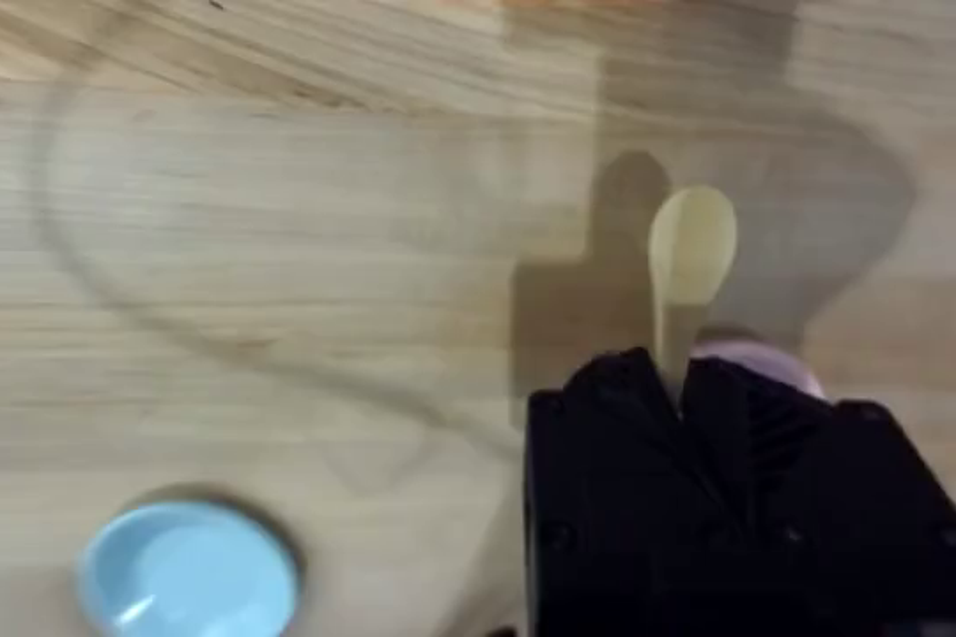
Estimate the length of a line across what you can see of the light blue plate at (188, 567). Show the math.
True size ≈ 8.1 cm
Edges: (77, 569), (294, 569)
Apparent size = 294 − 77 = 217 px
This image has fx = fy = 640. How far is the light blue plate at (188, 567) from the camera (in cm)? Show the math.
Distance from the camera = focal length × true size / apparent size = 640 × 8.1 / 217 = 23.9 cm
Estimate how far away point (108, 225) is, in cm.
20.9
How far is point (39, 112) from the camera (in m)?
0.195
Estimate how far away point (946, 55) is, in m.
0.206
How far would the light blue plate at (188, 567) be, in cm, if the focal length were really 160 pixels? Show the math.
Distance from the camera = focal length × true size / apparent size = 160 × 8.1 / 217 = 6.0 cm
